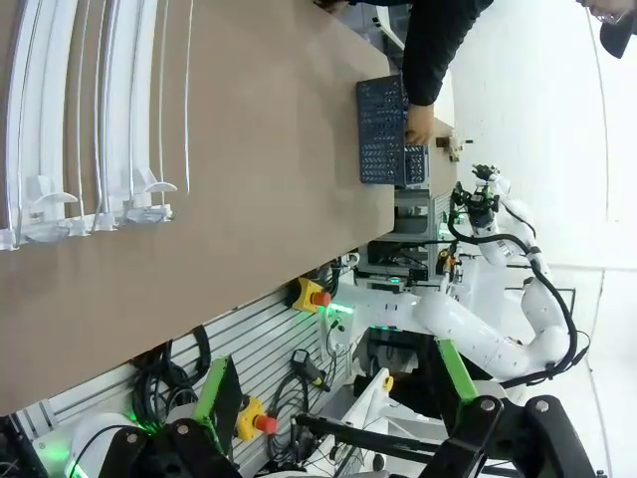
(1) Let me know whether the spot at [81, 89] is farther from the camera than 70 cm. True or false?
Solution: False.
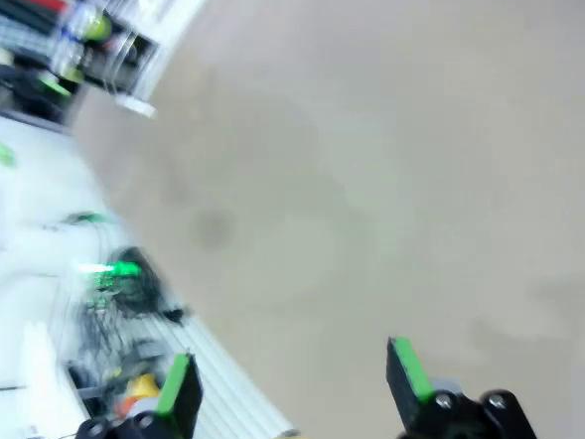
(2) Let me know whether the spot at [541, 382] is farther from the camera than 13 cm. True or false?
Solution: True.
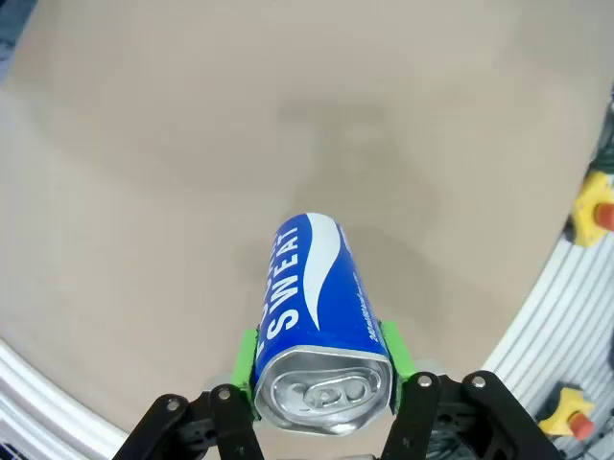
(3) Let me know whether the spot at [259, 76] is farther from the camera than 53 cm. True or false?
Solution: False.
